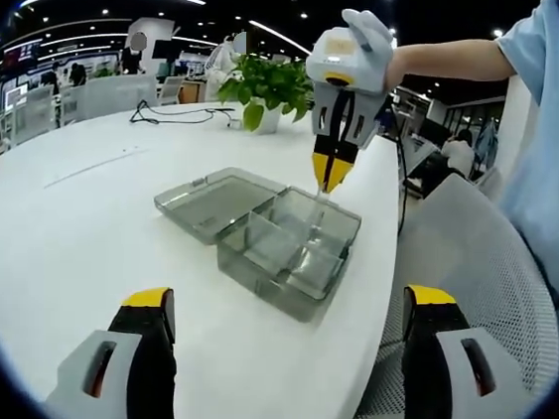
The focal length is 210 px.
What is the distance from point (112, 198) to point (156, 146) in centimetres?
25.4

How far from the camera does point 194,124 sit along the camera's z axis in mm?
701

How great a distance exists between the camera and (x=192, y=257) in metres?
0.227

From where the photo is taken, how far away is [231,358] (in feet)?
0.470

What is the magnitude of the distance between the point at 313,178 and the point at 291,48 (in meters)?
5.644

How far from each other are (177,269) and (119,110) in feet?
3.589

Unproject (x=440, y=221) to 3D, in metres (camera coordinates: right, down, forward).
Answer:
(0.272, 0.025, 0.279)

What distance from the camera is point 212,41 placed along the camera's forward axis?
13.072ft

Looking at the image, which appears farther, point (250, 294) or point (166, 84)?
point (166, 84)

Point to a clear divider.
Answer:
(319, 203)

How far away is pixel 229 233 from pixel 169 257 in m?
0.080

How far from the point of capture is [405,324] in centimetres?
7.9

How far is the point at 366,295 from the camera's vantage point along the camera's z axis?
229 millimetres

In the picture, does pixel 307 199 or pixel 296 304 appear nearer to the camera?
pixel 296 304

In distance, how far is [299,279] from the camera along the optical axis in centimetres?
23.6

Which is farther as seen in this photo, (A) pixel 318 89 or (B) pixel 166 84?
(B) pixel 166 84

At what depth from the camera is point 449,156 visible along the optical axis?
6.475ft

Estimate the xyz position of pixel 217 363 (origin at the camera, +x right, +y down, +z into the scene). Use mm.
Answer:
(-53, 131, 136)
